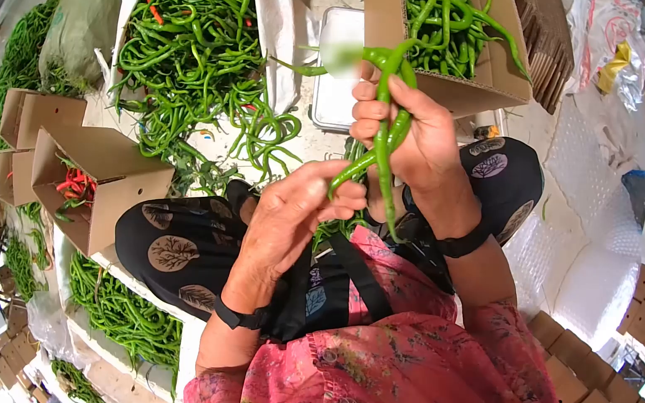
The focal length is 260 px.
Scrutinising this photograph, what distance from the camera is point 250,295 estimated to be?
265 millimetres

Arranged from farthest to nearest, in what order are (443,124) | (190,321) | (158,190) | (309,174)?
1. (158,190)
2. (190,321)
3. (309,174)
4. (443,124)

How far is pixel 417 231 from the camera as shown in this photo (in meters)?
0.281

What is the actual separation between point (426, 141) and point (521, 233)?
0.623 m

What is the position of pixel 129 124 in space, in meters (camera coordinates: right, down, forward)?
(-0.632, -0.255, 0.642)

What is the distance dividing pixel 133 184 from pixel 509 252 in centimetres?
104.5

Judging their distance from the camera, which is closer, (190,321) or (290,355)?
(290,355)

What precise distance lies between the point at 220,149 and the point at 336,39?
0.428 m

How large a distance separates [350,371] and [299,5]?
0.801 meters

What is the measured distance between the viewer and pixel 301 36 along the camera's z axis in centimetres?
60.0

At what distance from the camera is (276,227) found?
232 mm

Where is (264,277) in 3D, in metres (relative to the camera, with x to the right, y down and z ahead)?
(-0.062, 0.081, 0.263)

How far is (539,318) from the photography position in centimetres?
77.5

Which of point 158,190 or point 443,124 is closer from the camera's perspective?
point 443,124

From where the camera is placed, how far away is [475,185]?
0.959ft

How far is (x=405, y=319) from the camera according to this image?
0.264 m

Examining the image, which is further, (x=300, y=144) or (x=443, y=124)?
(x=300, y=144)

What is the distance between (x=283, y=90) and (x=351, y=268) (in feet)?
1.556

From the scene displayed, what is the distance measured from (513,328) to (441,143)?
0.230m

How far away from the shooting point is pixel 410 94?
0.611 feet

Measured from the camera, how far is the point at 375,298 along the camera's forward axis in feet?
1.055

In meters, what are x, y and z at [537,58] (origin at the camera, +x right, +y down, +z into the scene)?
(0.529, -0.355, 0.387)

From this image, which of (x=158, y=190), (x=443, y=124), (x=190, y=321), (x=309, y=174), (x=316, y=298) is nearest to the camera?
(x=443, y=124)
